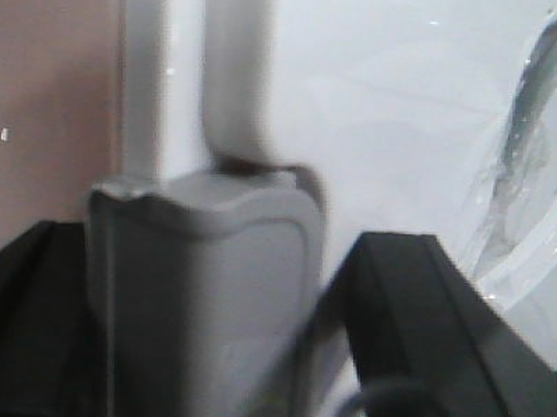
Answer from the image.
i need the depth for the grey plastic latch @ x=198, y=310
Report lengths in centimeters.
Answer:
9.0 cm
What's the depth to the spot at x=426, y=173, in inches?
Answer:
5.7 in
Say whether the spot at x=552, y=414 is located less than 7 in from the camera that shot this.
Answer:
yes
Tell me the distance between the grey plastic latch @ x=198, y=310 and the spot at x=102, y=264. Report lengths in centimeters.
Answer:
1.4 cm
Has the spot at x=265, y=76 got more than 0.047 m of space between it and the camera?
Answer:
yes
